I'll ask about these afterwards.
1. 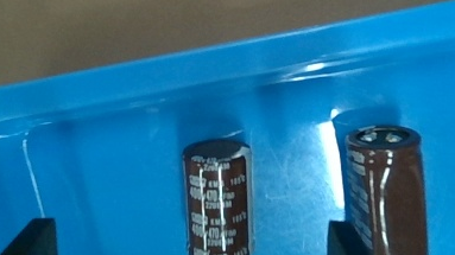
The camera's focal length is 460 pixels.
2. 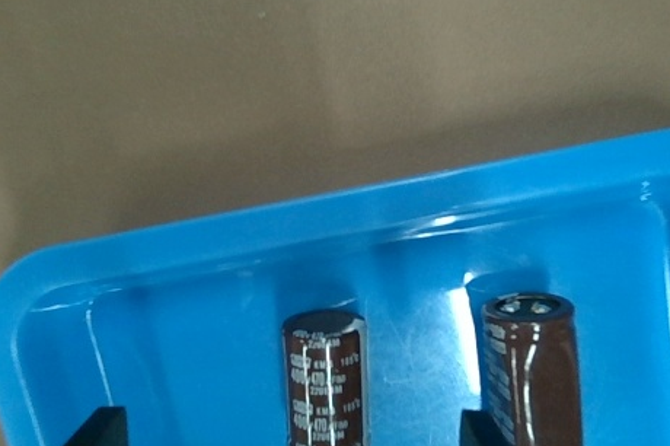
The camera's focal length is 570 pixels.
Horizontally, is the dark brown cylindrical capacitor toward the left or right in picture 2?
Right
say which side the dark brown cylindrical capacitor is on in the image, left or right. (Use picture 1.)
Right
